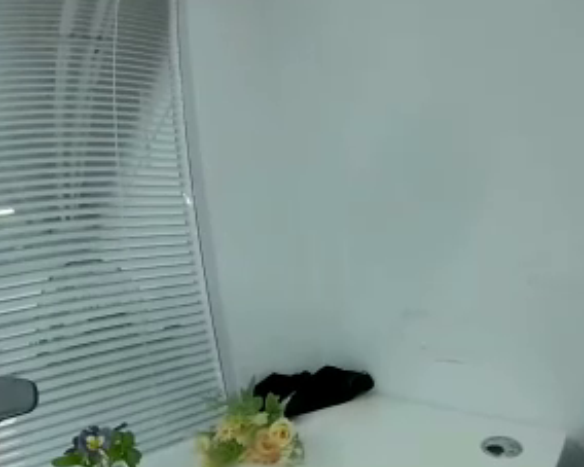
What's the z-distance of the point at (404, 70) from the camera, in mm?
643 mm.
What's the z-distance of the point at (258, 64) from the camera, in mm?
939 mm.
Can you estimate how far the point at (399, 274) is from the point at (323, 344), in mm?
315 mm.
Is the point at (399, 274) or is the point at (490, 221) the farther one from the camera?
The point at (399, 274).
Estimate how far from the lens the point at (323, 344) is. (Unit: mm)
817 mm.
Which has the larger depth value, the point at (130, 319) or the point at (83, 367)?
The point at (130, 319).
